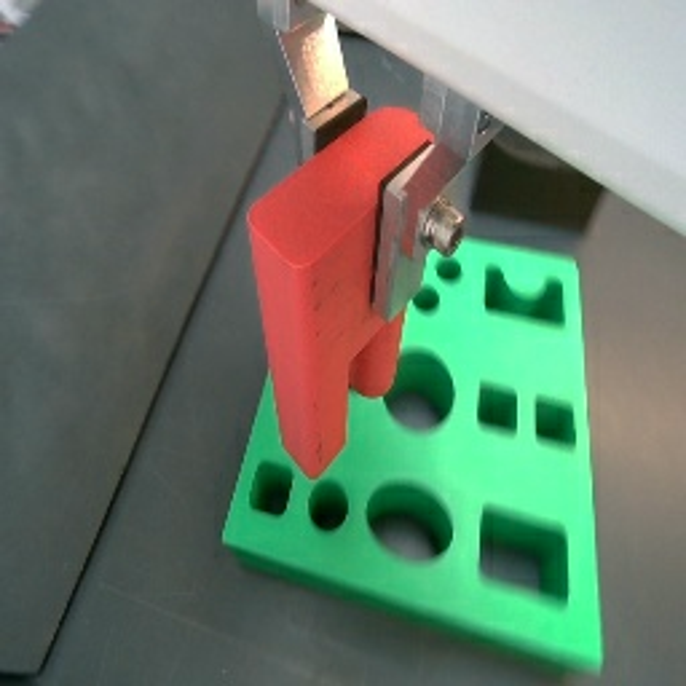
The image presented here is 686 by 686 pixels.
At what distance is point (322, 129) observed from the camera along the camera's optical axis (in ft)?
0.425

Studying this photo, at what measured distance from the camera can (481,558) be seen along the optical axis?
0.992 ft

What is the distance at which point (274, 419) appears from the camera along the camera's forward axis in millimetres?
304

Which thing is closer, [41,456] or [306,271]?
[306,271]

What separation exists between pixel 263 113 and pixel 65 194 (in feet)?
0.851

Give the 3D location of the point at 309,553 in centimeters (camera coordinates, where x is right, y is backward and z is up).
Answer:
(-1.6, -26.4, -9.8)

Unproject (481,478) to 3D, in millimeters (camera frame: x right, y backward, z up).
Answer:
(97, -278, -66)

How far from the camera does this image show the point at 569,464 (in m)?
0.278

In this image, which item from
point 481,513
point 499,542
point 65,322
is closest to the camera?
point 481,513

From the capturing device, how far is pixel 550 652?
0.237m

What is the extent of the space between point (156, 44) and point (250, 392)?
0.287 meters

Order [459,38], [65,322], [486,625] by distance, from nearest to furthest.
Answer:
1. [459,38]
2. [486,625]
3. [65,322]

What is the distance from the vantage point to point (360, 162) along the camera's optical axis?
0.125m

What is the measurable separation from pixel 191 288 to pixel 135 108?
0.450 ft

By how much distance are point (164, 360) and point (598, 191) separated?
0.429 metres

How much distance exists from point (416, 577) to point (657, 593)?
0.178 m

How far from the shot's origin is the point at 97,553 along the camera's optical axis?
320 millimetres

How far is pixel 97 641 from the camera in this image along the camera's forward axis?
29.5 cm

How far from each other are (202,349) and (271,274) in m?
0.295

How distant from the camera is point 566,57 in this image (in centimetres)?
6.1

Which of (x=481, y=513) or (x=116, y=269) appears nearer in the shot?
(x=481, y=513)

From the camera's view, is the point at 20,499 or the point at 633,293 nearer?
the point at 20,499

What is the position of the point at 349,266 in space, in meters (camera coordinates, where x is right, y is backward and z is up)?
(0.004, -0.122, 0.017)
